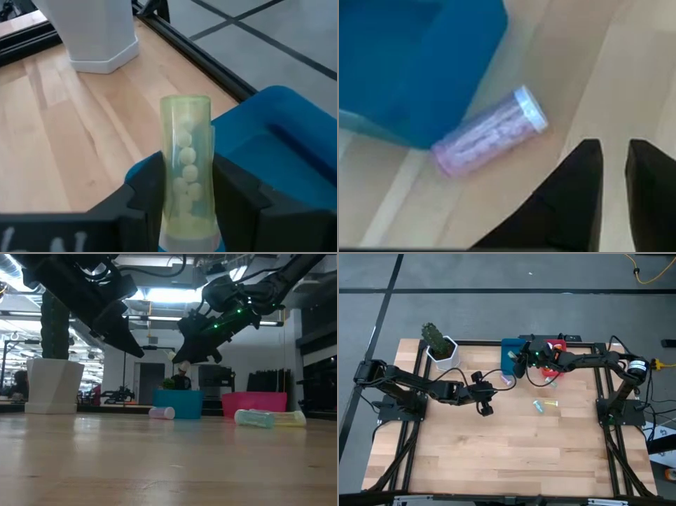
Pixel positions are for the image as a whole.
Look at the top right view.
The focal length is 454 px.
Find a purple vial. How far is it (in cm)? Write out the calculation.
Position in the image: (490, 129)
Edge pixels: (439, 167), (538, 104)
Size in the image = √((538 − 439)² + (167 − 104)²) = 117 px
Physical size ≈ 6.4 cm
Depth = focal length × physical size ÷ size in the image = 454 × 6.4 ÷ 117 = 24.8 cm
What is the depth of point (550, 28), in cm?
30.0
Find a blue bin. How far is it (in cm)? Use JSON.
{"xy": [345, 42], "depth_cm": 33.7}
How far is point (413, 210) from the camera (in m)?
0.253
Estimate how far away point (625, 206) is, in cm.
22.4
